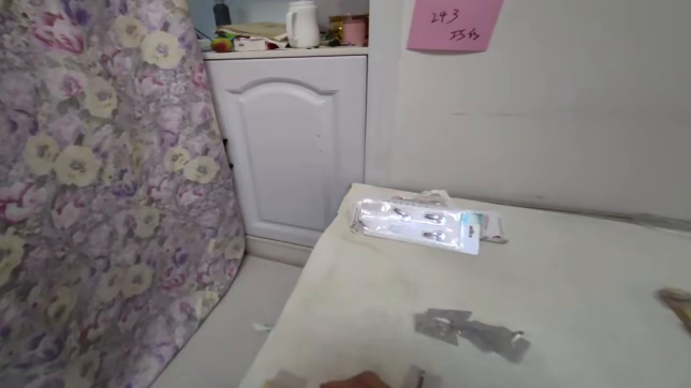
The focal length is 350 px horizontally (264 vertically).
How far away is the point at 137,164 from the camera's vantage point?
708 millimetres

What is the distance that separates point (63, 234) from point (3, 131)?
0.263 m

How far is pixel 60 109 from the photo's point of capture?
495mm

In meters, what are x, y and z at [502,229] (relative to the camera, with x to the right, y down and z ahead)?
(0.286, 0.080, 0.763)

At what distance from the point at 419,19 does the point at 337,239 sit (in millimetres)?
561

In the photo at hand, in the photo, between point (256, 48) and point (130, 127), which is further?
point (256, 48)

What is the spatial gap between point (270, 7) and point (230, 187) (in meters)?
0.812

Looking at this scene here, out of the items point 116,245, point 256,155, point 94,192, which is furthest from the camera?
point 256,155

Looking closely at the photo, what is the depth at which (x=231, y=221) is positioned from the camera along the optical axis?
1.064m

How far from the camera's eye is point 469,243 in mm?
705

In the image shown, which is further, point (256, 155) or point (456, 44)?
point (256, 155)

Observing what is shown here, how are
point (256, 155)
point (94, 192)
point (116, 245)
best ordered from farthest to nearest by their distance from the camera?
point (256, 155)
point (116, 245)
point (94, 192)

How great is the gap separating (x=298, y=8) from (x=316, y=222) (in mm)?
755

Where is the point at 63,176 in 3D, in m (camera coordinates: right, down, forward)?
(-0.487, -0.031, 0.530)

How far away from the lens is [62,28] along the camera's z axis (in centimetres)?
43.4

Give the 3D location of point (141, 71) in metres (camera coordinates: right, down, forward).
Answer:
(-0.433, -0.337, 0.630)

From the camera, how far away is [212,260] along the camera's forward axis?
1078 mm

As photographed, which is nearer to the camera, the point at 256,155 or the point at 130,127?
the point at 130,127

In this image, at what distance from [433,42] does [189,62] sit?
0.511m

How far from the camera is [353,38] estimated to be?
749 millimetres

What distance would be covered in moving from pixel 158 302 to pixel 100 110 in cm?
66.9

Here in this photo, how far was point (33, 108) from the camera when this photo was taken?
1.467 feet

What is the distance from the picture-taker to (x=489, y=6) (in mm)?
583
